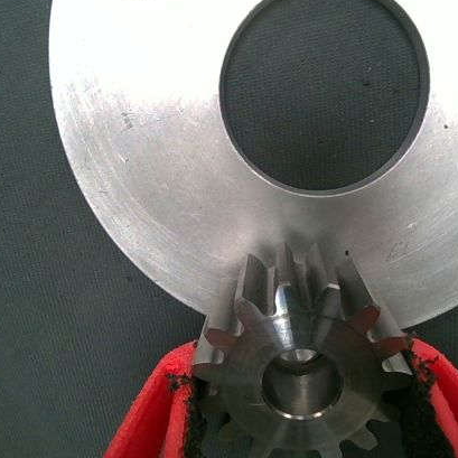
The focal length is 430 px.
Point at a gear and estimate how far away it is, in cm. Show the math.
Position in the image: (298, 357)
Edges: (205, 321), (383, 392)
Size in pixels = √((383 - 205)² + (392 - 321)²) = 192 px
True size ≈ 3.6 cm
Depth = focal length × true size / size in pixels = 430 × 3.6 / 192 = 8.1 cm
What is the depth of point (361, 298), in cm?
7.9
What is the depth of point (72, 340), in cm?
13.8
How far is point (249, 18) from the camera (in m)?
0.103
